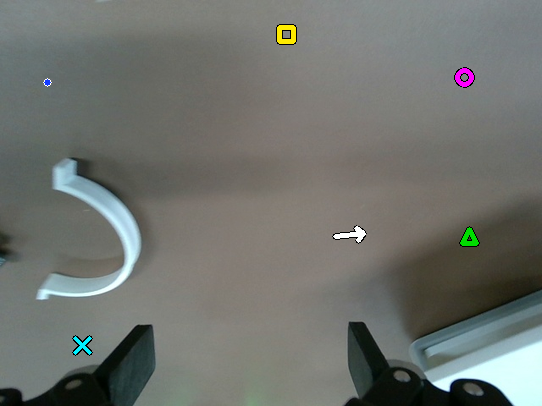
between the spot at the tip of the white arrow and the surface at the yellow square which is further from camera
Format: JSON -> {"result": "spot at the tip of the white arrow"}
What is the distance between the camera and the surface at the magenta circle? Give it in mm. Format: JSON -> {"result_mm": 299}
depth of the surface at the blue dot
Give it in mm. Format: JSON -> {"result_mm": 294}
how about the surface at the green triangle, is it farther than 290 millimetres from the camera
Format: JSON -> {"result": true}
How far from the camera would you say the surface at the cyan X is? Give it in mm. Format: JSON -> {"result_mm": 484}
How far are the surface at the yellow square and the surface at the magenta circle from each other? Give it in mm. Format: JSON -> {"result_mm": 168}
